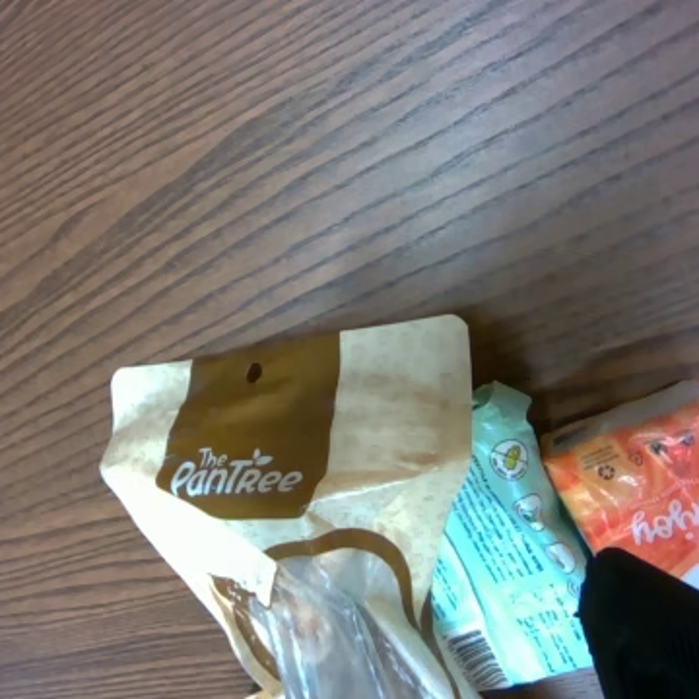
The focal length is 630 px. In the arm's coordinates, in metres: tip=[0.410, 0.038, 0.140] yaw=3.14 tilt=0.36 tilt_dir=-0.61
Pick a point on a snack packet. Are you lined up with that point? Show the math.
Snack packet: pixel (286, 463)
Where the gripper would land: (389, 387)
Gap right in the picture ≈ -0.030 m
Gap up in the picture ≈ -0.026 m
Picture right, in the arm's axes = (cos(yaw), sin(yaw)) = (cos(3.14), sin(3.14)) = (-1.000, 0.002)
Picture up, in the arm's axes = (-sin(yaw), cos(yaw)) = (-0.002, -1.000)
Move = gap right * picture right + gap up * picture up = -0.030 * (-1.000, 0.002) + (-0.026) * (-0.002, -1.000) = (0.030, 0.026) m
Target = tip + move = (0.410, 0.038) + (0.030, 0.026) = (0.440, 0.064) m
Length of the move = sqrt(0.030^2 + 0.026^2) = 0.040 m
Lined up (within 0.02 m)? 0.040 >= 0.02, so no
